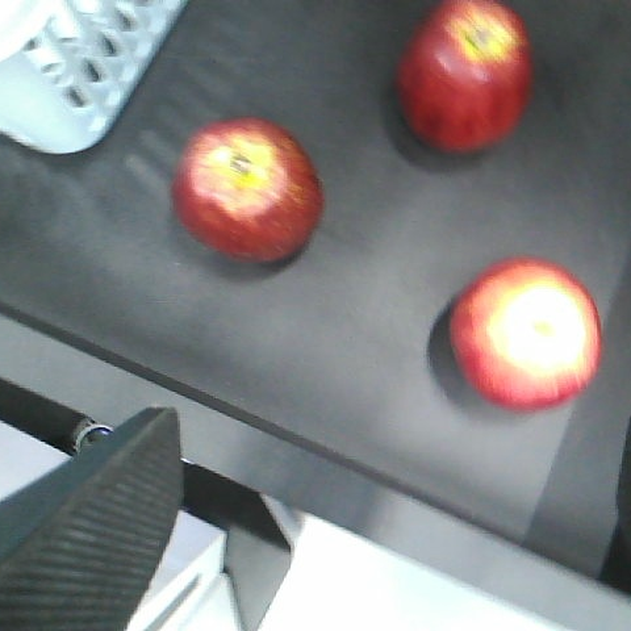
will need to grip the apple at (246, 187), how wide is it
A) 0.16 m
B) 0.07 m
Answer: B
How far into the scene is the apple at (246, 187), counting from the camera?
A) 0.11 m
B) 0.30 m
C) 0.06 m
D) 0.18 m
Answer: B
